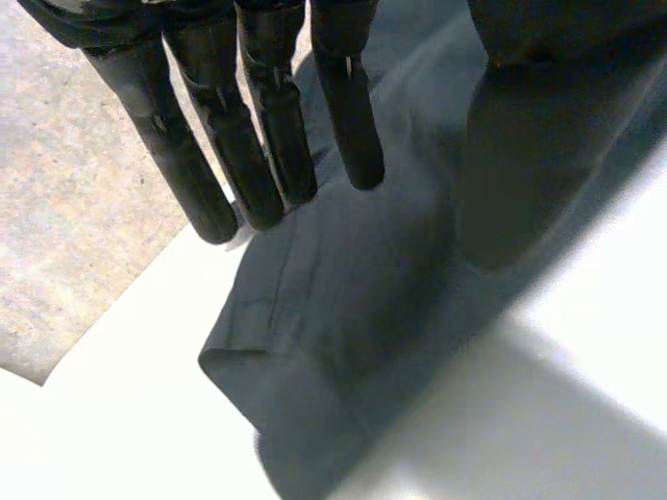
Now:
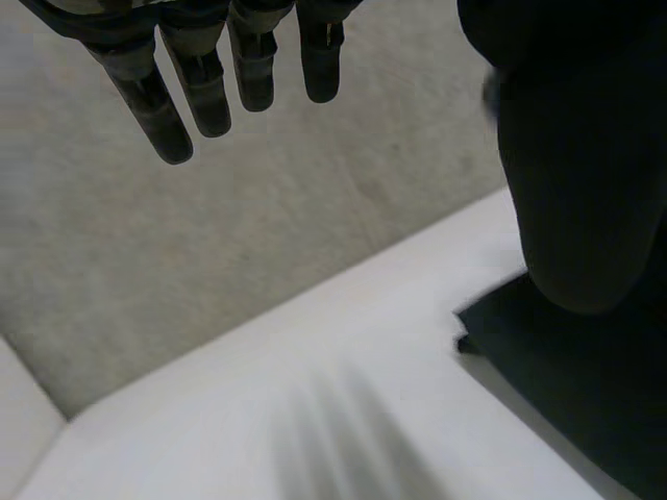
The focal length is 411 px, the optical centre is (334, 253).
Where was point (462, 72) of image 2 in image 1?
out of view
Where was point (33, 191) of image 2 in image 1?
out of view
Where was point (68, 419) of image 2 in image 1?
[41, 383]
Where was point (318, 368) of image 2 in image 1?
[240, 247]
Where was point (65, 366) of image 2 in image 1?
[12, 340]
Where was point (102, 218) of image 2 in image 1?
out of view
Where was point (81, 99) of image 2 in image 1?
out of view
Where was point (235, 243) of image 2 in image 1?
[127, 170]
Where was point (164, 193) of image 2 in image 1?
[28, 141]
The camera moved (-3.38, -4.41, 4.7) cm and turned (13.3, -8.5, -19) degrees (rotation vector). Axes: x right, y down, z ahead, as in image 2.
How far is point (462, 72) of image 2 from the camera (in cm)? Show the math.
In image 1: out of view, so can't triangulate
Depth by eye: about 70.0 cm
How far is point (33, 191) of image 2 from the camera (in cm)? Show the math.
In image 1: out of view, so can't triangulate
Depth by eye: about 58.1 cm
